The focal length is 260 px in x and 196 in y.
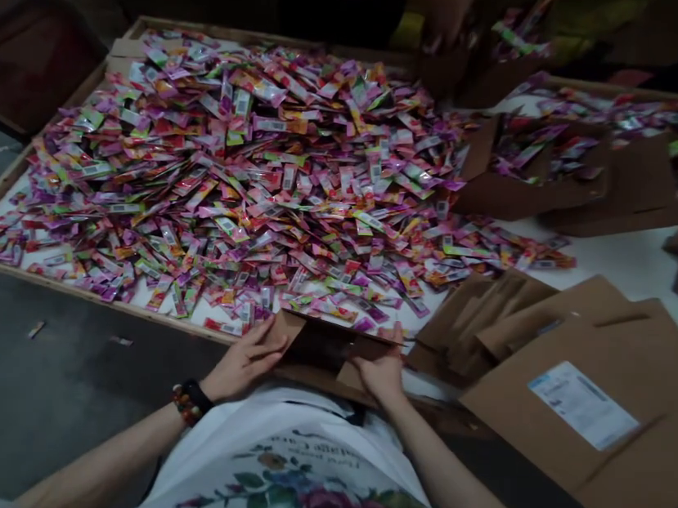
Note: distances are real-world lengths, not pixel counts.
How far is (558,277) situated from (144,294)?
103.6 cm

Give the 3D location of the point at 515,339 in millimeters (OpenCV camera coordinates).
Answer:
(254, 171, 479)

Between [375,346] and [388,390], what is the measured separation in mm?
84

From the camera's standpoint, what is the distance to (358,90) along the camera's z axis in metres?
0.53

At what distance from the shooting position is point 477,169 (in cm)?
59.2

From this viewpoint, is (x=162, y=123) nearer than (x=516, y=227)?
Yes

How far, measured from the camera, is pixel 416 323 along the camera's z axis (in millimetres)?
668

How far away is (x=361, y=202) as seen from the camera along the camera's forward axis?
1.996ft

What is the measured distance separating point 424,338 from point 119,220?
767mm

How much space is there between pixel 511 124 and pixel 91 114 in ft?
2.84

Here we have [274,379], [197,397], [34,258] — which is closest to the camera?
[197,397]

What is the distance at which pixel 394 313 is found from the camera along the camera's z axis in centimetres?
66.1

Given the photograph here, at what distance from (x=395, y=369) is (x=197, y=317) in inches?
17.48

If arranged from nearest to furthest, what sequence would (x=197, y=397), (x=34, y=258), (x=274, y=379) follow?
1. (x=197, y=397)
2. (x=274, y=379)
3. (x=34, y=258)

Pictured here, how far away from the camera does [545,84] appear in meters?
0.88

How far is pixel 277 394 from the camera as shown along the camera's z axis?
345 mm

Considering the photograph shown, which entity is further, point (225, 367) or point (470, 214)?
point (470, 214)

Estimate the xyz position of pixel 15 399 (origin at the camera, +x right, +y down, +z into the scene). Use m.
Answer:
(-1.584, 0.971, 0.917)

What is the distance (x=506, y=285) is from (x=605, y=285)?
121 millimetres

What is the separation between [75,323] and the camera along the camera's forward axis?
101.2 centimetres

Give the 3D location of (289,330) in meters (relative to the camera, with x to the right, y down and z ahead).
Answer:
(-0.081, 0.158, 0.397)

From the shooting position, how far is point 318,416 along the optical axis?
0.29m

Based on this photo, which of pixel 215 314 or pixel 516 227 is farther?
pixel 516 227
